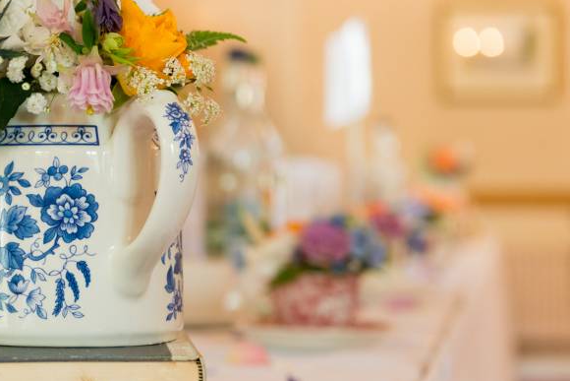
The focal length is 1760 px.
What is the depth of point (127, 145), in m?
0.901
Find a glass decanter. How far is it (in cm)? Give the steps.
Pixel: (242, 164)
Endpoints: (236, 268), (248, 52)
Size in the image = sqrt((248 - 236)^2 + (268 - 52)^2) = 216 px
Real size ≈ 22.9 cm
Depth = focal length * real size / size in the image = 1760 * 22.9 / 216 = 186.6 cm
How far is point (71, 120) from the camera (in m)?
0.902
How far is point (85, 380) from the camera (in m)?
0.858
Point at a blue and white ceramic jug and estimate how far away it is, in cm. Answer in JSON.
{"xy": [72, 227], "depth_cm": 89.7}
